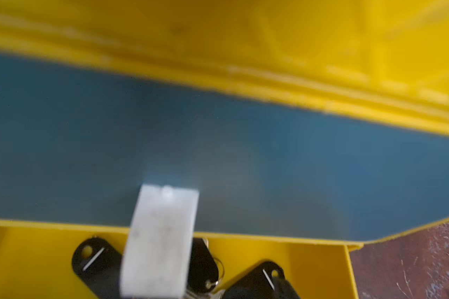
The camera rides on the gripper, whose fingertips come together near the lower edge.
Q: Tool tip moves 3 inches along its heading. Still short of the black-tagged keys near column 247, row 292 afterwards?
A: no
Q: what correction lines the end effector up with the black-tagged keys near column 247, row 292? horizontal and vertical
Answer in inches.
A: right 0.6 and down 2.1
